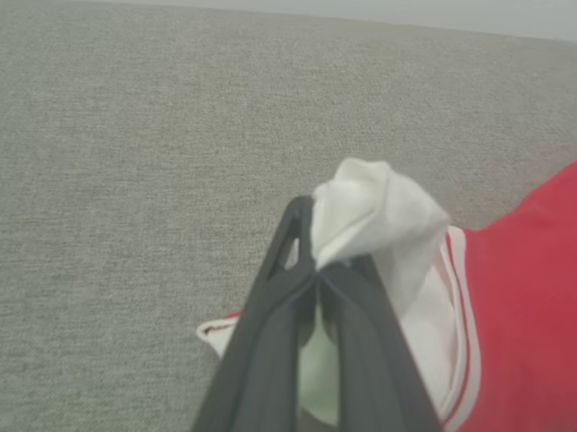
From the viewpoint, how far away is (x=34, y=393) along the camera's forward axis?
15.5 centimetres

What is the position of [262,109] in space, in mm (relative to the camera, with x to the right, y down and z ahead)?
(-16, -67, 279)

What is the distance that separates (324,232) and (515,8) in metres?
0.699

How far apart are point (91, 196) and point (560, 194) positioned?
245 mm

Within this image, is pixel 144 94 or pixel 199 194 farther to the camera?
pixel 144 94

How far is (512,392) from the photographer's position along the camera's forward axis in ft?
0.524

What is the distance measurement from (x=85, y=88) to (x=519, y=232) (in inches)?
10.29

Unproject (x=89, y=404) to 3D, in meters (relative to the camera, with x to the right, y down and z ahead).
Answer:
(-0.063, 0.060, 0.155)

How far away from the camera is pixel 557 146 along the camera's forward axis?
28.0cm

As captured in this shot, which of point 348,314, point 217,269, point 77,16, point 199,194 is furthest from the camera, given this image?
point 77,16

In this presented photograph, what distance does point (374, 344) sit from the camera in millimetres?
67

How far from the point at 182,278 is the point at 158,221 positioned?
1.33 inches

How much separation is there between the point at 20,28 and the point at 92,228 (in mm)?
235

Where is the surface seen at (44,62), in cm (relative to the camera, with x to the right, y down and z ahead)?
(-15.9, -10.1, 30.1)

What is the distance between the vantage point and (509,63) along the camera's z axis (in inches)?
14.95

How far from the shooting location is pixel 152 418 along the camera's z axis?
6.05 inches

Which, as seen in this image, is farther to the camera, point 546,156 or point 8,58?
point 8,58

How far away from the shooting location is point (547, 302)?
18.5 centimetres

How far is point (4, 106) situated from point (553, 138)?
33.8 centimetres

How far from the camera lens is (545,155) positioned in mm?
271

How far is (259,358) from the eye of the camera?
0.067 metres

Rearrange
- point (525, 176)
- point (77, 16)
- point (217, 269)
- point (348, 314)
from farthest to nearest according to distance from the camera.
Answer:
point (77, 16) → point (525, 176) → point (217, 269) → point (348, 314)

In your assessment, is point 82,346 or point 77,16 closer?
point 82,346
